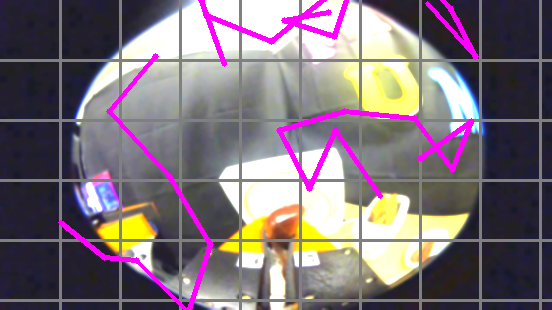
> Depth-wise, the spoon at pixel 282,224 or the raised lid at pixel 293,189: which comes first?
the spoon
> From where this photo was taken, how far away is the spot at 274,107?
849 mm or so.
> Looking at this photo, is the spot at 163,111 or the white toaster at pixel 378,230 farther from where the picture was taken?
The spot at 163,111 is more distant.
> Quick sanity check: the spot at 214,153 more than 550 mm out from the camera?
Yep.
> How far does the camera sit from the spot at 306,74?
Looks like 665 mm.
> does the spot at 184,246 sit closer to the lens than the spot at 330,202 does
Nope.
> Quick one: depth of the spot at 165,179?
Depth: 616 mm.
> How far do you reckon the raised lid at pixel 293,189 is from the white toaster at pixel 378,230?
Straight line: 251 mm.
